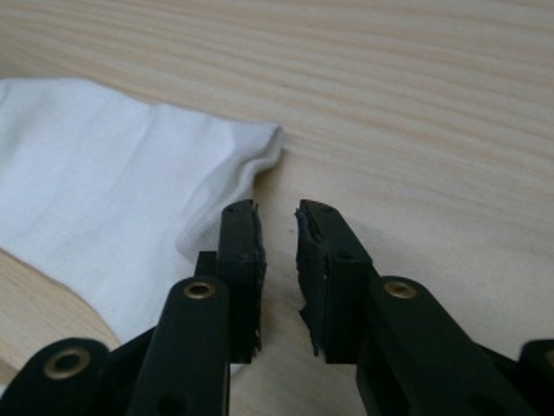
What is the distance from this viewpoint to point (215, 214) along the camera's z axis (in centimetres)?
10.5

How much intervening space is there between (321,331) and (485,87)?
0.12 metres

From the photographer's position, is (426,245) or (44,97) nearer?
(426,245)

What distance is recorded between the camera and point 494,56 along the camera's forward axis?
0.15m

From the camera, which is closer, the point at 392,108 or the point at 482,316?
the point at 482,316

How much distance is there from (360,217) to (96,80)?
138mm

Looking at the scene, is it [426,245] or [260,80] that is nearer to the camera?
[426,245]

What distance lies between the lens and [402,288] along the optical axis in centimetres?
6.9

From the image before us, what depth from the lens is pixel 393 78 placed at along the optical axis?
0.499ft

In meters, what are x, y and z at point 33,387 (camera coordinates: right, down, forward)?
(-0.034, 0.025, 0.050)

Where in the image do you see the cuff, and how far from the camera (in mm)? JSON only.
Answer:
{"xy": [258, 144], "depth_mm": 123}

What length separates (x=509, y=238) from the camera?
121 millimetres

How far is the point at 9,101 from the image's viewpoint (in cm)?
15.3

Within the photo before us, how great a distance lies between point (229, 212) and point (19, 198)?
96mm

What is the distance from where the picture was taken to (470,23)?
6.28 inches

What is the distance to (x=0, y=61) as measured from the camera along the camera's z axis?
188 millimetres

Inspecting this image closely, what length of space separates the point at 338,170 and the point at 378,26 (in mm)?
73

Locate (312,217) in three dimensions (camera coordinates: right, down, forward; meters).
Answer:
(0.008, 0.002, 0.088)
